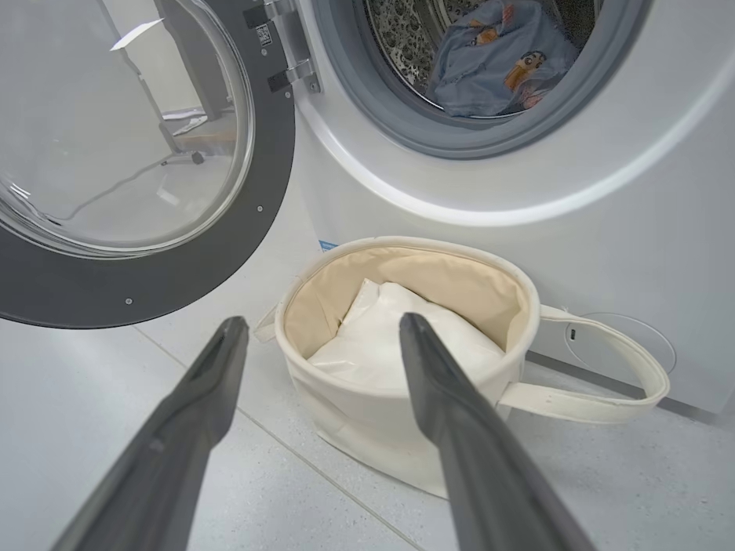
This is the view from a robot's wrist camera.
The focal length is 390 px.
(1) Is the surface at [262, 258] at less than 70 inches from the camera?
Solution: Yes.
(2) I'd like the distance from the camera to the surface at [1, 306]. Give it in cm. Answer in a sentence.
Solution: Along the camera's viewing axis, the surface at [1, 306] is 33.3 centimetres out.
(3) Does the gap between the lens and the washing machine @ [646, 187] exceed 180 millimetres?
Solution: Yes.
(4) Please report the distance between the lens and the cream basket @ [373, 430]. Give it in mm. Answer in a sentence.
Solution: The range from the camera to the cream basket @ [373, 430] is 413 millimetres.
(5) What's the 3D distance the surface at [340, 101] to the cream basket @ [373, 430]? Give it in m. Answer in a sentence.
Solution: The distance from the surface at [340, 101] to the cream basket @ [373, 430] is 0.409 metres.
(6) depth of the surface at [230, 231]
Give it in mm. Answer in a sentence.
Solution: Along the camera's viewing axis, the surface at [230, 231] is 494 millimetres out.
